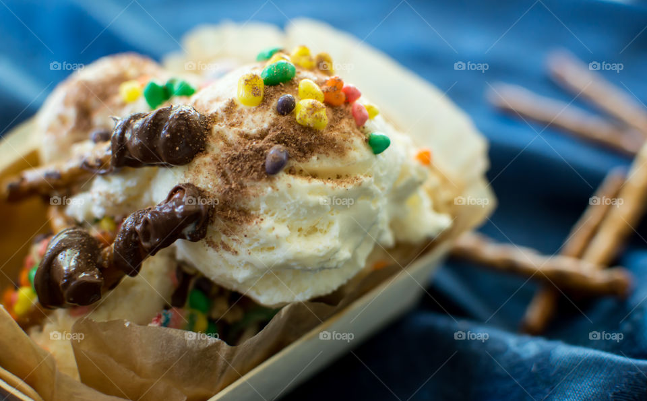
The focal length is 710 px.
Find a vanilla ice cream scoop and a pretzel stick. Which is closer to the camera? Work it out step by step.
Vanilla ice cream scoop: pixel (290, 198), depth ≈ 13.5 cm
Pretzel stick: pixel (543, 266), depth ≈ 20.4 cm
Compare the depths: 13.5 < 20.4
Closer: vanilla ice cream scoop
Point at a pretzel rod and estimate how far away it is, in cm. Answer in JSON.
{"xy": [124, 256], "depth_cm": 13.6}
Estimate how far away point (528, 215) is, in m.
0.24
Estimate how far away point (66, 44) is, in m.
0.27
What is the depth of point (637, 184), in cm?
21.3
